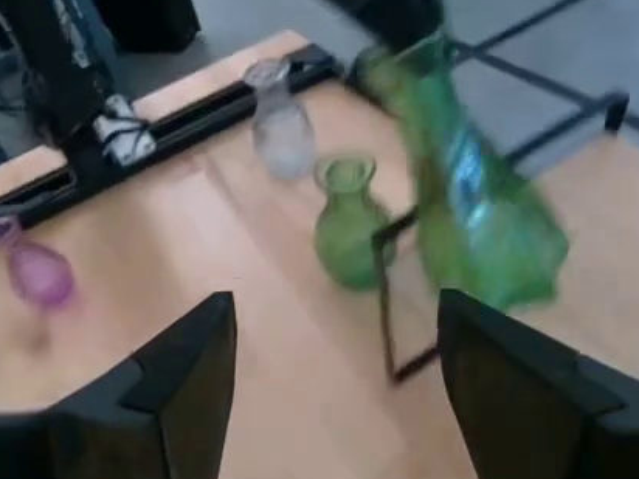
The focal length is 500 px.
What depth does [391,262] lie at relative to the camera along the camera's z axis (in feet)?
1.027

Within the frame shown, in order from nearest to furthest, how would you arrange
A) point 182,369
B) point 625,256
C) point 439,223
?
point 182,369, point 439,223, point 625,256

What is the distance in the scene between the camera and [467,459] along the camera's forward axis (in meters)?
0.378

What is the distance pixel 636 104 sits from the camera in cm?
187.9

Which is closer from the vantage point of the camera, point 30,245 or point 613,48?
point 30,245

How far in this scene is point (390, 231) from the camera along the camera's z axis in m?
0.297

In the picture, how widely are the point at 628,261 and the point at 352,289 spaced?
24.4 centimetres

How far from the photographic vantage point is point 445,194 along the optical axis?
220mm

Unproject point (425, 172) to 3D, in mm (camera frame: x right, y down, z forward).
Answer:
(45, -29, 221)

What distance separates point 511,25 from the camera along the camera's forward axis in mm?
2374

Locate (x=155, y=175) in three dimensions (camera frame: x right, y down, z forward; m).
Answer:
(-0.223, -0.087, 0.669)

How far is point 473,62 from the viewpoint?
87.42 inches

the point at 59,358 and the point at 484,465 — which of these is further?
the point at 59,358

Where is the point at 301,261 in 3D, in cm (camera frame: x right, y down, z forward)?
(-2.0, 2.2, 52.8)

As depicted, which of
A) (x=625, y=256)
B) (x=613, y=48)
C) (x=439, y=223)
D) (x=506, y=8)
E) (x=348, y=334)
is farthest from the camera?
(x=506, y=8)

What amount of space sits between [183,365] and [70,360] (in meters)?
0.486

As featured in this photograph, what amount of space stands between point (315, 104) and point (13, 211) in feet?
1.414

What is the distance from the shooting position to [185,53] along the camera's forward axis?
277.3 centimetres

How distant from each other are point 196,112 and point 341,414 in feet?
1.618

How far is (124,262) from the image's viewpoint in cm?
56.7

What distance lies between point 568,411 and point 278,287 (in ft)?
1.483

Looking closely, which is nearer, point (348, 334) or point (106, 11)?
point (348, 334)

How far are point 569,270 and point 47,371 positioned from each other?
1.534 ft
